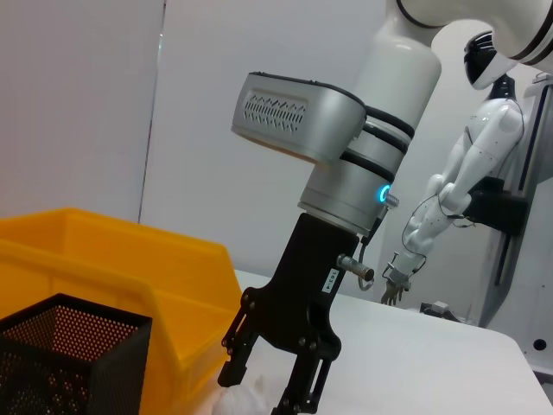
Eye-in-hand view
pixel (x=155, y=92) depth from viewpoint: 84.8 centimetres
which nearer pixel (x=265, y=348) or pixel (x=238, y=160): Pixel (x=265, y=348)
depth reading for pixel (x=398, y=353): 62.5 centimetres
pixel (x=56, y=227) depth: 53.9 centimetres
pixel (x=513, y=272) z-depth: 193.7 centimetres
